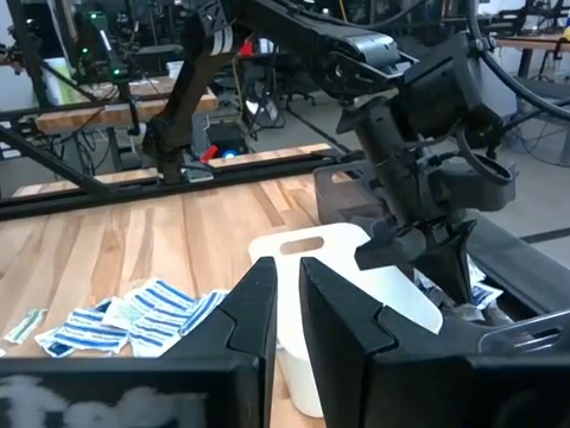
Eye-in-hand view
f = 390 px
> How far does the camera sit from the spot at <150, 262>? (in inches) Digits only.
22.2
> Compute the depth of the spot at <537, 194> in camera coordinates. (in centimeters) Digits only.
261.7
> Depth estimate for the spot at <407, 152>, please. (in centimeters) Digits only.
35.2
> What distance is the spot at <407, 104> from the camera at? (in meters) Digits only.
0.333
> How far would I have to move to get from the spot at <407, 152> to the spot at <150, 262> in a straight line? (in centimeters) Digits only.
39.6
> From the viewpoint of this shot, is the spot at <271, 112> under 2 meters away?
no
